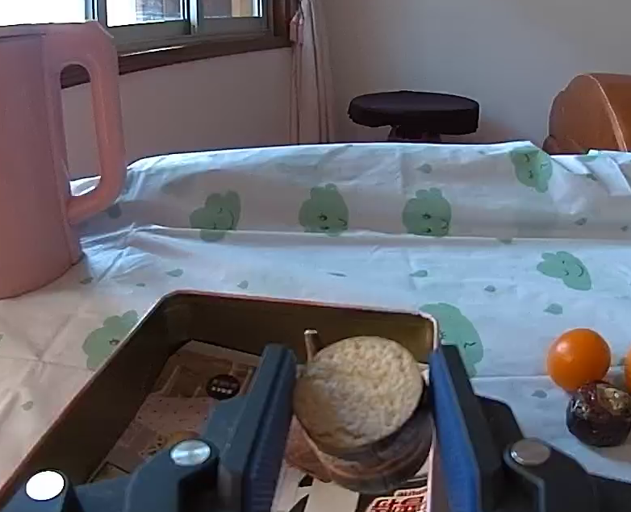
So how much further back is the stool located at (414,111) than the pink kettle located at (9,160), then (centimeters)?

~163.5 cm.

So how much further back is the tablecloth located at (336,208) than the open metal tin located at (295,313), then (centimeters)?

~18.2 cm.

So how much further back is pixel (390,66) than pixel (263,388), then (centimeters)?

~231.4 cm.

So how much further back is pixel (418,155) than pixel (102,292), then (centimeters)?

~10.5 cm.

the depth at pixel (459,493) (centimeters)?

~7.8 cm.

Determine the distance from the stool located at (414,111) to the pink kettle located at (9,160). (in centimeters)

~183.6 cm.

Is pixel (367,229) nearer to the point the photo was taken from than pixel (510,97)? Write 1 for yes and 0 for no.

1

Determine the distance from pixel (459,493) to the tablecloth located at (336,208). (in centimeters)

~37.0 cm.

